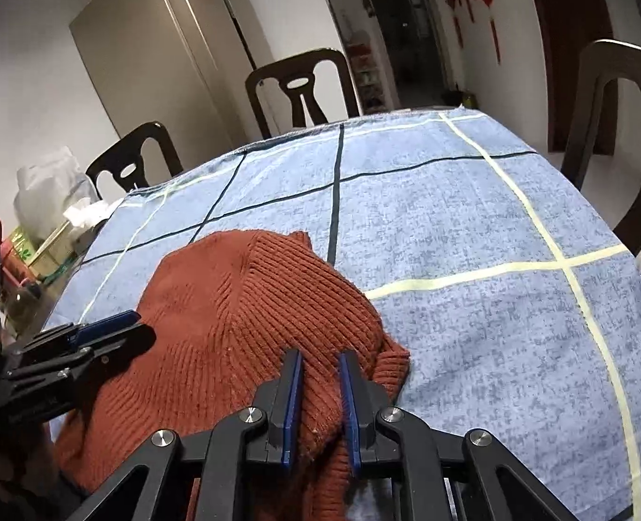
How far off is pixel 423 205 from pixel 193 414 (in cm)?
20.2

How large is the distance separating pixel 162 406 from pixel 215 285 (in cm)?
7.8

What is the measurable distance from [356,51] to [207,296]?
10.532 feet

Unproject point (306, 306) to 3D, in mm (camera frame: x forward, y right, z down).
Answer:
(133, -7, 21)

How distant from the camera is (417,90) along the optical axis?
2.857m

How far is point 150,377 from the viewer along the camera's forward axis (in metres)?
0.127

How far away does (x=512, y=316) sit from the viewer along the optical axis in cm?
12.1

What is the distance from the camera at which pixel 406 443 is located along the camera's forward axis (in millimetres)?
61

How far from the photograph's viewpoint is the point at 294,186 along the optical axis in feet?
1.002

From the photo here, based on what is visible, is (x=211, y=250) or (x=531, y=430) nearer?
(x=531, y=430)

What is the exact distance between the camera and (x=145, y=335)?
5.87 inches

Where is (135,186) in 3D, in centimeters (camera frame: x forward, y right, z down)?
(80.1, -61.4, -26.2)

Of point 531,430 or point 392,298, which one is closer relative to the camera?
point 531,430

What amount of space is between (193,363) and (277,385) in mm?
59

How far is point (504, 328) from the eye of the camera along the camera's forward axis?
0.390 ft

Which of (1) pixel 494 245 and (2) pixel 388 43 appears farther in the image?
(2) pixel 388 43

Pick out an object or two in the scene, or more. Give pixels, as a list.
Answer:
- plastic bag (48, 184)

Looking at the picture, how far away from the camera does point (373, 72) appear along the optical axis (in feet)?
8.377
